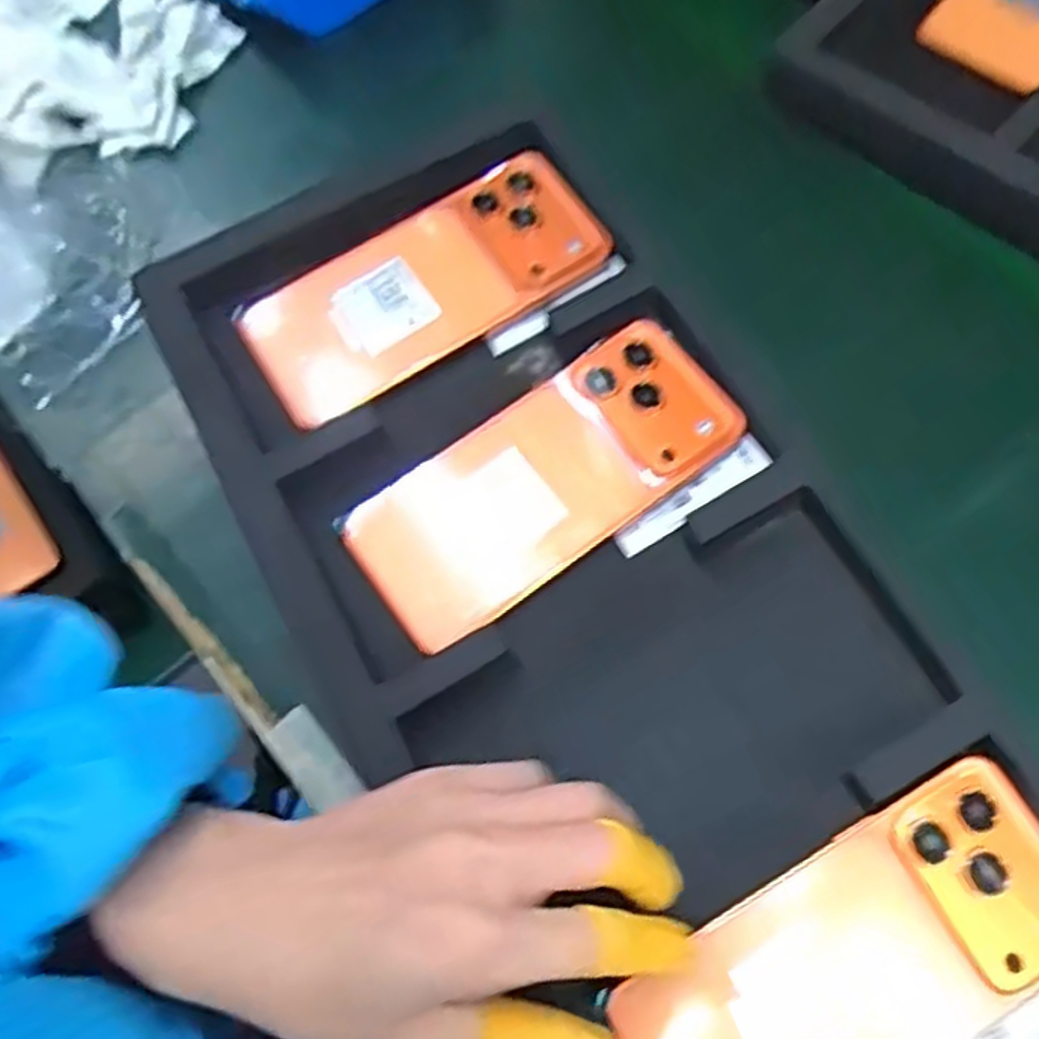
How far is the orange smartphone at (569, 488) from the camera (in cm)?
37.8
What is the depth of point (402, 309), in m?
0.41
